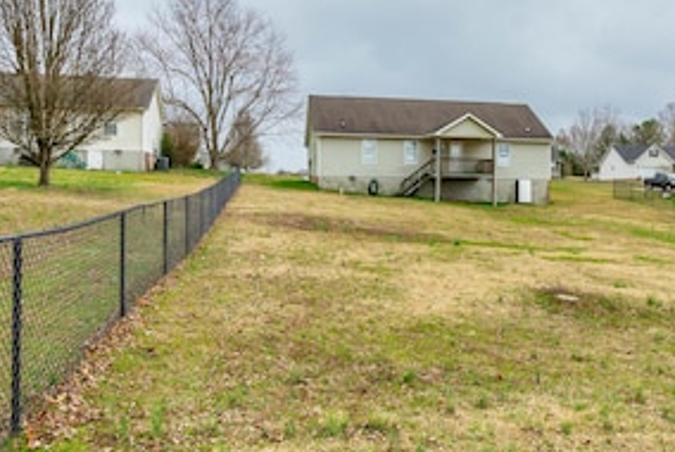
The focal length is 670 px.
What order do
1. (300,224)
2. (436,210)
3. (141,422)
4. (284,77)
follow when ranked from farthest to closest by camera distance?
(284,77) → (436,210) → (300,224) → (141,422)

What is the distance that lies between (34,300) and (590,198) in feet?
123

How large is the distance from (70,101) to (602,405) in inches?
784

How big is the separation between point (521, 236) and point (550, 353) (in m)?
13.8

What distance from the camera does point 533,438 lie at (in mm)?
4818

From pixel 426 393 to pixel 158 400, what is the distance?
2185 millimetres

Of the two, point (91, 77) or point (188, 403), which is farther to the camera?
point (91, 77)

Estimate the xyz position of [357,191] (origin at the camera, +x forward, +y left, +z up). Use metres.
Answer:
(35.87, -1.26, 1.88)

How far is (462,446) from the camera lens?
15.3 ft

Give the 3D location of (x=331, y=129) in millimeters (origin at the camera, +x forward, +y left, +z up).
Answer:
(35839, 137, 5185)

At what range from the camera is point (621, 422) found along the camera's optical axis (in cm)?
516

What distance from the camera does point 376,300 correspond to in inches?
376

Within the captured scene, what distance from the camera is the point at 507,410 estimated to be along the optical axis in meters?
5.43

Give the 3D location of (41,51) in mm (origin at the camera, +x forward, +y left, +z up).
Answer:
(21281, 8791, 5328)

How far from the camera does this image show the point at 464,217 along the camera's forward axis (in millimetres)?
25772

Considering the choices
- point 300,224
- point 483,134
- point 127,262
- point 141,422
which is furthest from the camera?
point 483,134

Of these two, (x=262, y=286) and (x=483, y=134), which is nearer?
(x=262, y=286)

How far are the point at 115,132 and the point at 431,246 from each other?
86.2ft

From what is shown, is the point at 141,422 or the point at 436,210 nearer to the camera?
the point at 141,422

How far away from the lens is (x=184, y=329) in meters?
7.56

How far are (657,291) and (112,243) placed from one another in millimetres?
8829

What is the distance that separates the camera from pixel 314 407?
5415 mm

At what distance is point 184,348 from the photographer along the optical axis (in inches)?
271
